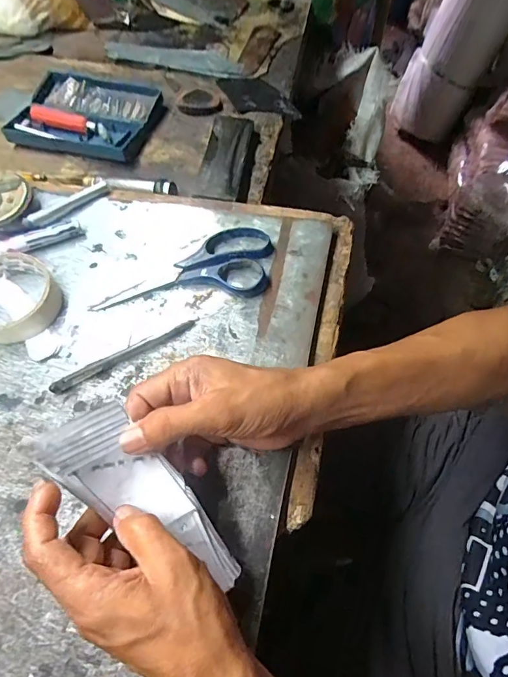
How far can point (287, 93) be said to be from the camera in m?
0.642

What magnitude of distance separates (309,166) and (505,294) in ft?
3.124

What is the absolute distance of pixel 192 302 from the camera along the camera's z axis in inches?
16.40

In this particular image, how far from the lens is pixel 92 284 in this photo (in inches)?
17.39

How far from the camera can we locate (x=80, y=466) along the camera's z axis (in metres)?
0.260

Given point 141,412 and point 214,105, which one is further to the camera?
point 214,105

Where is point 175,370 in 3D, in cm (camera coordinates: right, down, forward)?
(-5.1, 2.4, 29.5)

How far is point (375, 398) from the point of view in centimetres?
31.3

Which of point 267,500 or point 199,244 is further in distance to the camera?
point 199,244

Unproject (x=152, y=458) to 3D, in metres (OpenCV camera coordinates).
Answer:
(-0.065, 0.081, 0.282)

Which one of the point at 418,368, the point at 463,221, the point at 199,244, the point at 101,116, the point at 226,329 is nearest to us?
the point at 418,368

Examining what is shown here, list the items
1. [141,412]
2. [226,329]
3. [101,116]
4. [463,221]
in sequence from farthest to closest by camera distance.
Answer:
[463,221]
[101,116]
[226,329]
[141,412]

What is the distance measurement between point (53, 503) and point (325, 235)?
0.327 meters

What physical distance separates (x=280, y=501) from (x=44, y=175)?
47.7 centimetres

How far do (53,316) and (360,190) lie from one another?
0.639 metres

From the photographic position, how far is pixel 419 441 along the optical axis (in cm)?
49.7

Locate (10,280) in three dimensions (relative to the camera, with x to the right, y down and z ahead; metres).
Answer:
(-0.231, -0.051, 0.451)

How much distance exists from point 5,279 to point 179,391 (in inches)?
10.34

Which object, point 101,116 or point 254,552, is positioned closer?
point 254,552

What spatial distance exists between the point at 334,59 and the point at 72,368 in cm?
85.9

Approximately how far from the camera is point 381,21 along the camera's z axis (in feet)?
3.243

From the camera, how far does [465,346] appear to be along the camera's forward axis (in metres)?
0.326

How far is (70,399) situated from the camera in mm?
380
